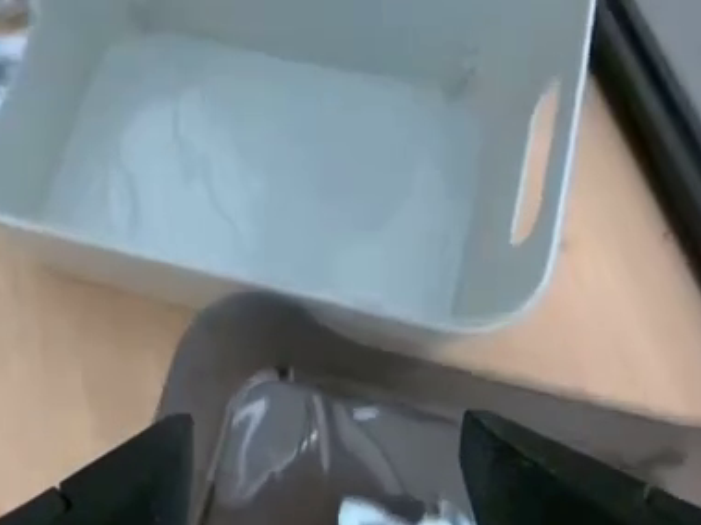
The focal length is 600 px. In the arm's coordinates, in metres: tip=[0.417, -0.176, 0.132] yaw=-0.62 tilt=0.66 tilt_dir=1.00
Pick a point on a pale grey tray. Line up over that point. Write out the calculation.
Pale grey tray: pixel (283, 154)
Spot straight below the gripper: (307, 478)
Error right in the image ≈ -0.009 m
Error up in the image ≈ 0.138 m
Image right, in the arm's axes = (cos(yaw), sin(yaw)) = (cos(-0.62), sin(-0.62)) = (0.814, -0.581)
Image up, in the arm's axes = (-sin(yaw), cos(yaw)) = (0.581, 0.814)
Move = error right * image right + error up * image up = -0.009 * (0.814, -0.581) + 0.138 * (0.581, 0.814) = (0.073, 0.118) m
Goal = tip + move = (0.417, -0.176) + (0.073, 0.118) = (0.490, -0.058) m
Distance to move = sqrt(0.073^2 + 0.118^2) = 0.139 m
Lined up before moving (within 0.02 m)? 0.139 >= 0.02, so no
